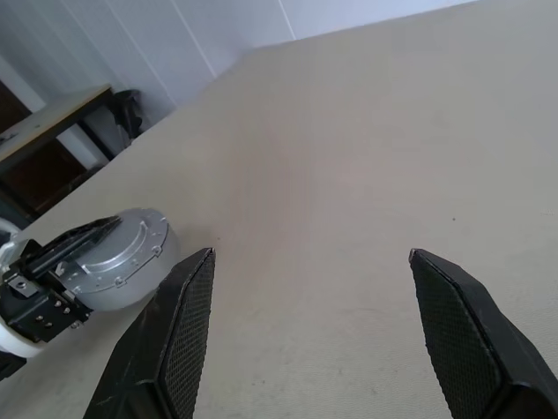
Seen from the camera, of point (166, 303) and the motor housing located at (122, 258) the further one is the motor housing located at (122, 258).
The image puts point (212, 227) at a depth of fourteen inches.
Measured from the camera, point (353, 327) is eight inches away.
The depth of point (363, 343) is eight inches.
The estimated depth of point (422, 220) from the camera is ten inches.
